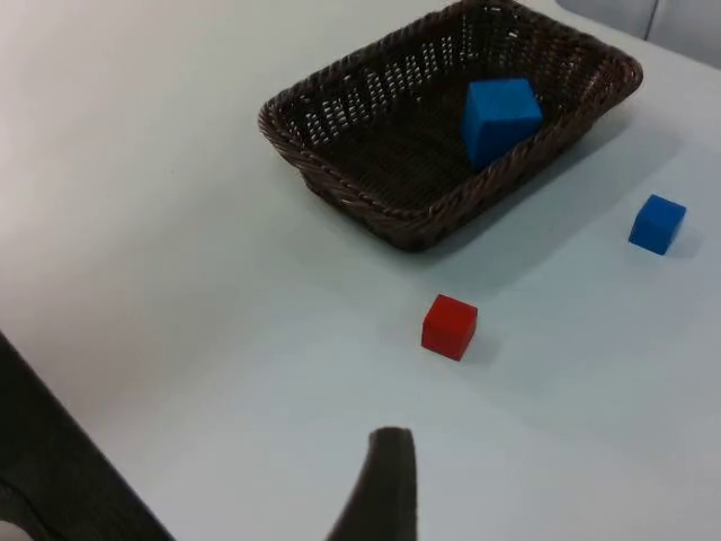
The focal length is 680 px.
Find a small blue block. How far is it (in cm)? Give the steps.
Location: (656, 223)
Endpoints: (647, 249), (667, 200)
Size in the image = √((667 − 647)² + (249 − 200)²) = 53 px
True size ≈ 4.0 cm
Distance = focal length × true size / size in the image = 680 × 4.0 / 53 = 51.3 cm
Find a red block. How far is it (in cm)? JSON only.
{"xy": [450, 327], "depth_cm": 45.6}
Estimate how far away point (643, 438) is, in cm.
43.3
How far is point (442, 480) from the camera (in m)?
0.416
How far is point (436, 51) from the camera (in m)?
0.649
